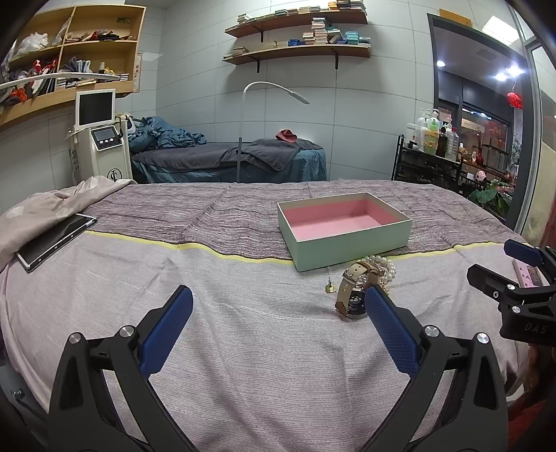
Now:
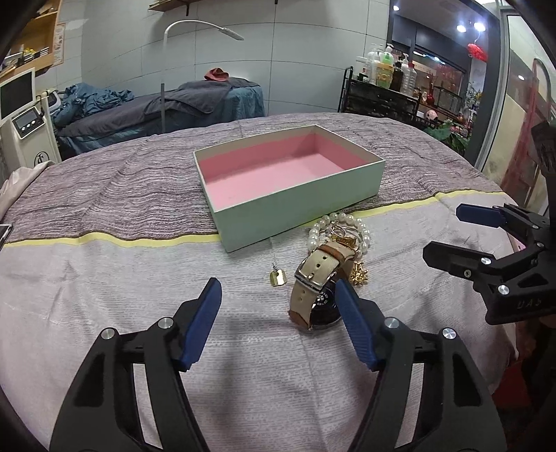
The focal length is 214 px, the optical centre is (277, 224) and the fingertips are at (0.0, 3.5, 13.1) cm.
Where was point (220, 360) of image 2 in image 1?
[286, 328]
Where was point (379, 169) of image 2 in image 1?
[408, 225]
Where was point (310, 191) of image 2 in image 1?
[356, 238]
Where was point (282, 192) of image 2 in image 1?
[338, 236]
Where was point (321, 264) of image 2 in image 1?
[358, 269]
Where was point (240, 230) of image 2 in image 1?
[310, 257]
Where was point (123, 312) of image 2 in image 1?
[222, 292]
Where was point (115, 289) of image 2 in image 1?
[216, 279]
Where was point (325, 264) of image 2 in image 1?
[360, 269]
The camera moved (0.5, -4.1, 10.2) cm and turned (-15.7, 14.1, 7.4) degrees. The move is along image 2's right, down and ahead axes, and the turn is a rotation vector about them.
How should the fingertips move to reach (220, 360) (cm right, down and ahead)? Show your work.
Match in image 1: (286, 328)
Lens distortion: too large to triangulate
Depth by eye ~ 11.7 cm
Right of the camera ~ -3.8 cm
Down from the camera ~ 8.9 cm
Offset = (right, down, depth) - fingertips = (-3.8, 8.9, 11.7) - (0.0, 3.5, 13.1) = (-3.8, 5.4, -1.4) cm
Between the fingers? no
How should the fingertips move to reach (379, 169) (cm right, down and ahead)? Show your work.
Match in image 1: (408, 225)
Lens distortion: too large to triangulate
Depth by eye ~ 22.3 cm
Right of the camera ~ 11.8 cm
Down from the camera ~ -6.5 cm
Offset = (right, down, depth) - fingertips = (11.8, -6.5, 22.3) - (0.0, 3.5, 13.1) = (11.8, -10.0, 9.2) cm
Between the fingers? no
